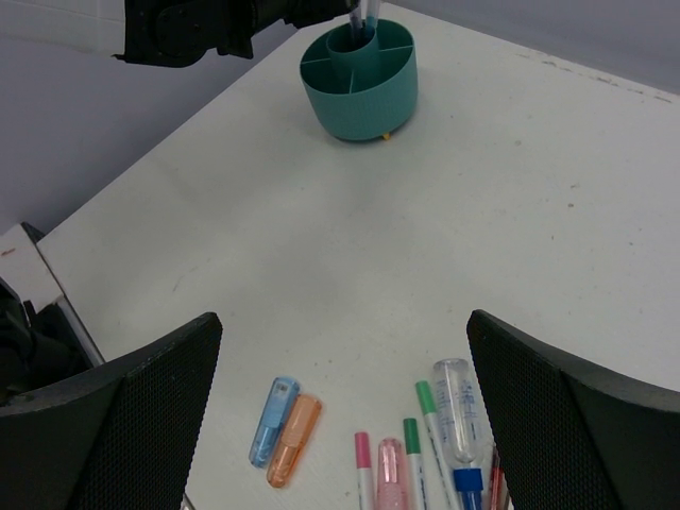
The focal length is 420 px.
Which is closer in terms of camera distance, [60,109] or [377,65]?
[377,65]

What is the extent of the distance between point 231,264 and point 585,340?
401mm

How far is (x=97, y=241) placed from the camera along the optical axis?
603mm

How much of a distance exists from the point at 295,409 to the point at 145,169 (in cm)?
47.1

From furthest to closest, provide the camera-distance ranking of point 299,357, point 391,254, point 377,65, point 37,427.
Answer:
point 377,65 → point 391,254 → point 299,357 → point 37,427

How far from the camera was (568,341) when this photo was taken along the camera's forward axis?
0.39 metres

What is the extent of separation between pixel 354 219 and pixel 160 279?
10.34 inches

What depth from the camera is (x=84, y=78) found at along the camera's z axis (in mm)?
601

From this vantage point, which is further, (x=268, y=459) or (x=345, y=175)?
(x=345, y=175)

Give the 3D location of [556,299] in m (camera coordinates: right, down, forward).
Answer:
(0.206, 0.037, 0.412)

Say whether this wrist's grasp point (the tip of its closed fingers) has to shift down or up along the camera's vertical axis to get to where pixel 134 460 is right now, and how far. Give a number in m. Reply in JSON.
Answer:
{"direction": "down", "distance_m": 0.025}

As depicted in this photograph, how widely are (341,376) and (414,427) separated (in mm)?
87

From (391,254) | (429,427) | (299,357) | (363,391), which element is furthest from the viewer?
(391,254)

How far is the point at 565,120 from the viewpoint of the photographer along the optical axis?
0.52m

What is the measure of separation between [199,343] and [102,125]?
67.1 centimetres

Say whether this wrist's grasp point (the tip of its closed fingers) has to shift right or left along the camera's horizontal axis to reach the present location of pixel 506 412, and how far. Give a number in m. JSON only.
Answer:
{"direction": "right", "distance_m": 0.045}

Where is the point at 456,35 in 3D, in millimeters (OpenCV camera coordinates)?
(169, -353, 648)

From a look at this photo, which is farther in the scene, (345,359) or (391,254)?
(391,254)

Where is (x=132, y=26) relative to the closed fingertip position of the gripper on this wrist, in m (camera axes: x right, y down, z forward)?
(-0.153, -0.186, 0.146)

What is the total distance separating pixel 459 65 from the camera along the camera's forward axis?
0.61 meters

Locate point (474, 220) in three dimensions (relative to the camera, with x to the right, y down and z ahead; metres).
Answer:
(0.144, -0.047, 0.477)

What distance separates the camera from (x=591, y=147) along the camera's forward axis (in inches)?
19.29

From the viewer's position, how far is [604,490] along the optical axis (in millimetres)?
71

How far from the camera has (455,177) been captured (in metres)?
0.51

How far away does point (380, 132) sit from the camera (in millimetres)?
547

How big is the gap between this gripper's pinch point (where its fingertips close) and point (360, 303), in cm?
31.1

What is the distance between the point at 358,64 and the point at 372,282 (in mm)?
263
